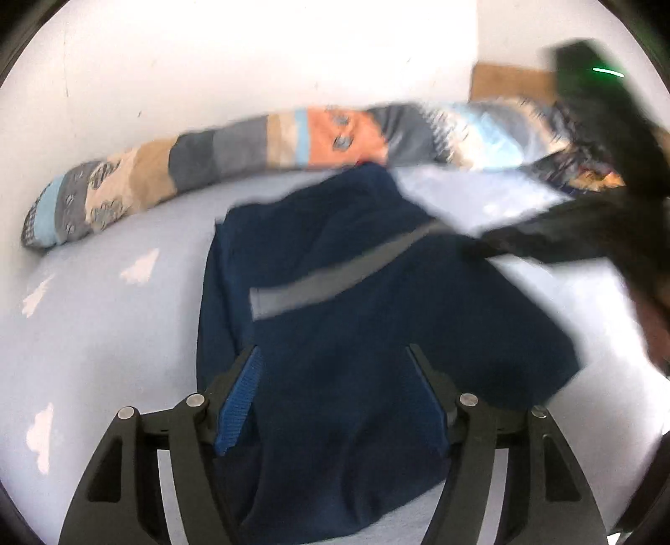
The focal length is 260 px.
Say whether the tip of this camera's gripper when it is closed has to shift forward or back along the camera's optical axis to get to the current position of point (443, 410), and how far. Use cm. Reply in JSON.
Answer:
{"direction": "back", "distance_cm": 6.5}

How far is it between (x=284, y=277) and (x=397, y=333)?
0.100 metres

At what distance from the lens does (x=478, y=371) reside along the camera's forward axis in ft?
0.448

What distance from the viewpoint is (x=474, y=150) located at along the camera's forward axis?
0.525m

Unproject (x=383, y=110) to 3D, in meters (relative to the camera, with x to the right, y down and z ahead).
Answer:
(0.127, -0.426, 0.534)

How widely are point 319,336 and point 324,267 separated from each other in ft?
0.211

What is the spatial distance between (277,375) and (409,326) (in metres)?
0.093

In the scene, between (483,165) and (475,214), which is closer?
(475,214)

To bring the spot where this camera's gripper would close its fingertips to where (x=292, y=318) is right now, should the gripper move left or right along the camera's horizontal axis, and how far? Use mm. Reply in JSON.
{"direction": "left", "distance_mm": 29}

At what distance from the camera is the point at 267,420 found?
0.428 feet

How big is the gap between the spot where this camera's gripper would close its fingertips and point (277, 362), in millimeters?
48

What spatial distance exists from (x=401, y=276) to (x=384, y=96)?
1100 mm

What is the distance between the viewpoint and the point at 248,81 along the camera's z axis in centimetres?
74.1

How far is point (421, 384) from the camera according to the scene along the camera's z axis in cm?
8.4

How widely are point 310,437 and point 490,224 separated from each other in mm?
394

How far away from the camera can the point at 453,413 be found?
6.4cm

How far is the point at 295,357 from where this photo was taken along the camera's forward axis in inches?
6.28

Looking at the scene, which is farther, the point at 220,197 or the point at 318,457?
the point at 220,197

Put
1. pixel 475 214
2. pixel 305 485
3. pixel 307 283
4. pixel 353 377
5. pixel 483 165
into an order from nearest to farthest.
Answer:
pixel 305 485 → pixel 353 377 → pixel 307 283 → pixel 475 214 → pixel 483 165

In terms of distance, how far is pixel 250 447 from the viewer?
120 mm

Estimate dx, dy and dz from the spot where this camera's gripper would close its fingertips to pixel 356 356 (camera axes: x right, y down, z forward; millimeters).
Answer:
(15, 14, 28)

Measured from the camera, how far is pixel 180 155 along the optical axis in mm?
442

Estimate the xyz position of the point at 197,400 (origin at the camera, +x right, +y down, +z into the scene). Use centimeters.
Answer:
(-4.3, 3.8, 6.8)

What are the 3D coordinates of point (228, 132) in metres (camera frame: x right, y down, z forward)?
(-0.228, -0.323, 0.460)

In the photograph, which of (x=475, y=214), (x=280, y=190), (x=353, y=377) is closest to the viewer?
(x=353, y=377)

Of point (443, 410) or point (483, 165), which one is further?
point (483, 165)

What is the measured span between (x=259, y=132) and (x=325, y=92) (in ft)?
2.001
